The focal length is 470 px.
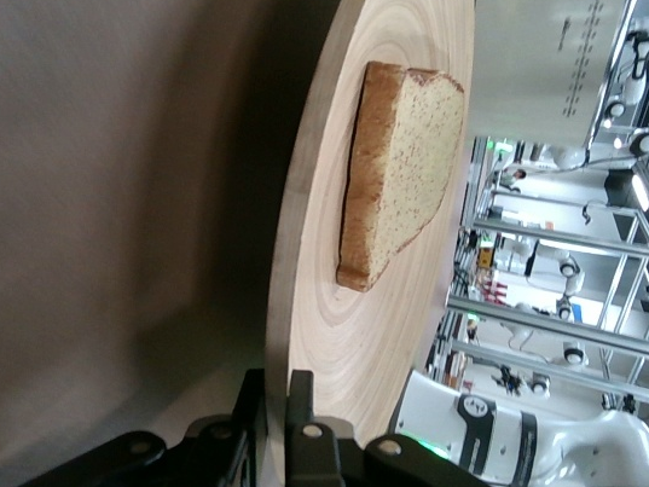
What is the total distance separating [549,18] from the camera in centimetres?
52.6

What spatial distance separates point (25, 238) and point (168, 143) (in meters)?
0.05

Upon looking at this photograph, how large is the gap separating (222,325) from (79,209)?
0.268 ft

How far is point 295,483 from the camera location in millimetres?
92

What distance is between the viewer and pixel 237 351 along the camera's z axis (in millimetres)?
187

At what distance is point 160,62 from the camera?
116 millimetres

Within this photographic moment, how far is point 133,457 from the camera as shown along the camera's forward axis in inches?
4.12

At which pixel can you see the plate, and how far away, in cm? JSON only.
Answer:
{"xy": [328, 330], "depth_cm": 23.2}

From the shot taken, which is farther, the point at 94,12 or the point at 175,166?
the point at 175,166

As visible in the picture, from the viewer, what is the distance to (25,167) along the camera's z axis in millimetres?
89

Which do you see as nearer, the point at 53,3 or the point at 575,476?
the point at 53,3

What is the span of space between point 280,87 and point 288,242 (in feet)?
0.24

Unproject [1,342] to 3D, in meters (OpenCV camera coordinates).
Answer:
(-0.065, 0.020, 0.091)

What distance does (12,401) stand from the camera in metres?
0.10

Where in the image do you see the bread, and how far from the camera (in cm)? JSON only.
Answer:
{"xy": [394, 173], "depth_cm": 21.7}

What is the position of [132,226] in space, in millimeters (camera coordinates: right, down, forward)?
(-50, -4, 119)

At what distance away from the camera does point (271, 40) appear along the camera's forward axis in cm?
16.4

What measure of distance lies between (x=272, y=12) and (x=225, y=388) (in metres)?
0.14
